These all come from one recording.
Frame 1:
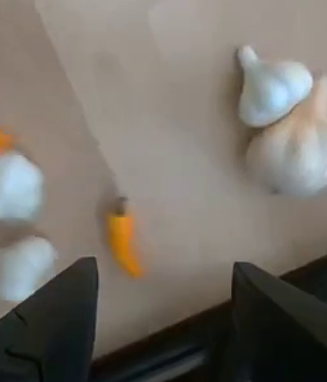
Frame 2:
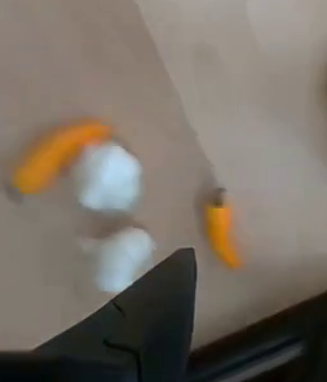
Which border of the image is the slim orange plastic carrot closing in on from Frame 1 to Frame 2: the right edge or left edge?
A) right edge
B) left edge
A
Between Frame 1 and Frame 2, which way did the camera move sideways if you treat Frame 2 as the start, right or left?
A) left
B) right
B
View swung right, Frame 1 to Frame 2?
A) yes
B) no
B
